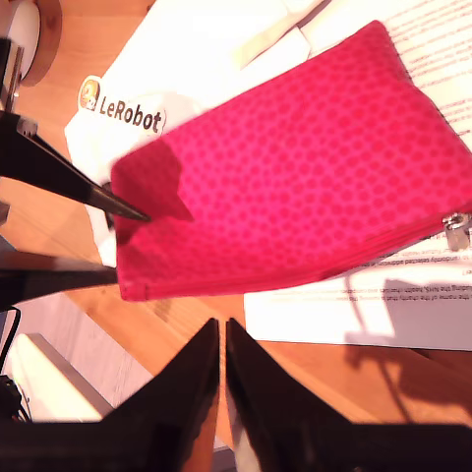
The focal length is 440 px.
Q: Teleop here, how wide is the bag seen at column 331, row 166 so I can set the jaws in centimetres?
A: I'd put it at 12.3 cm.
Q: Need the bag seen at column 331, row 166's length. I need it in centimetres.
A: I'd say 18.4 cm.
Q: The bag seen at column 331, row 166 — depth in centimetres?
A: The camera is 24.8 cm from the bag seen at column 331, row 166.
